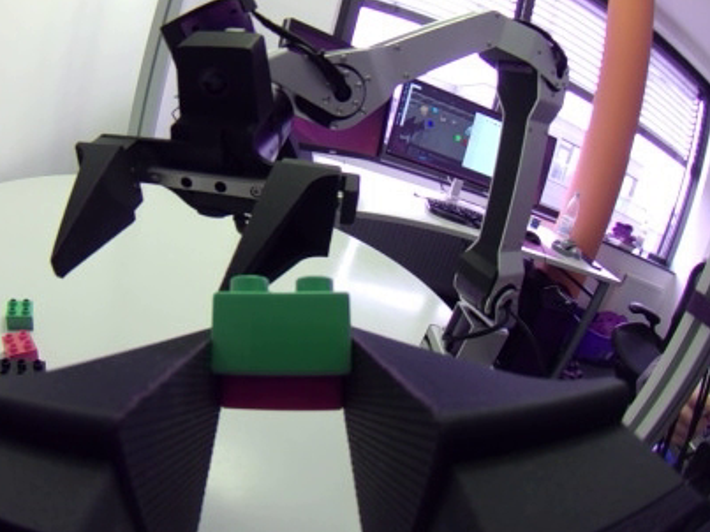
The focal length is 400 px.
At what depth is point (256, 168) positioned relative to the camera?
19.9 centimetres

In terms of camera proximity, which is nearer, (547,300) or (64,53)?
(64,53)

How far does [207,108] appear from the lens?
0.630 ft

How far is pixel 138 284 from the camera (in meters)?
0.479

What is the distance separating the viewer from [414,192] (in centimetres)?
184.1

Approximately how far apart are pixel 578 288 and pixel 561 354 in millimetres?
326

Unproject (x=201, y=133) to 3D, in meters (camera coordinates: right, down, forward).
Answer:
(-0.080, -0.070, 0.192)

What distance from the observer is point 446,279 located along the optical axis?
207.8cm

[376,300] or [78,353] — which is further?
[376,300]

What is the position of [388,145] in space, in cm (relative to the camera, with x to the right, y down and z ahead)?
(15.8, -52.3, 170.4)

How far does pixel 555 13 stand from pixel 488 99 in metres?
0.838

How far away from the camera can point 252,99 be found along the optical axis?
7.48 inches

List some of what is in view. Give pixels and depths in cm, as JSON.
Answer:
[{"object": "dark red brick", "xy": [282, 399], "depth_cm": 9.7}, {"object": "green brick", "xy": [284, 328], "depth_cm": 9.5}]

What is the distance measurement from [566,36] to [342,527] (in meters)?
2.848

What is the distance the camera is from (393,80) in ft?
0.997

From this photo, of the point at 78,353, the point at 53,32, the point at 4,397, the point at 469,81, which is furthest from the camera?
the point at 469,81

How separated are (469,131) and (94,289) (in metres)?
1.731

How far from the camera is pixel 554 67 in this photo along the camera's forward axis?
1.331 ft
